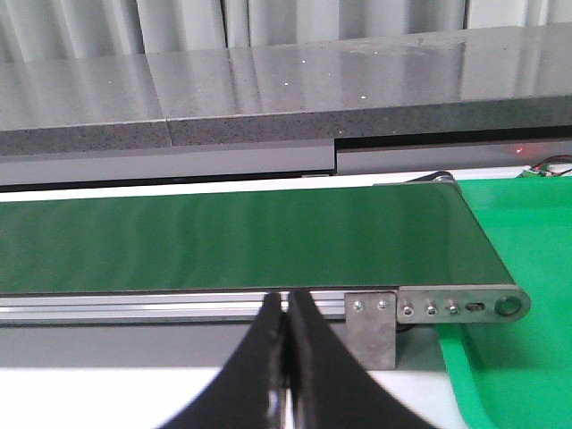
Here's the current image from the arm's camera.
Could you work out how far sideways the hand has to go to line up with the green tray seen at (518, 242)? 0.229 meters right.
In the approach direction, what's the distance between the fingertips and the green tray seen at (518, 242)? About 0.291 meters.
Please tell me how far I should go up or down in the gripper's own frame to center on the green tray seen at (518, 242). 0.116 meters down.
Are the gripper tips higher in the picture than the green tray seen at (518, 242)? No.
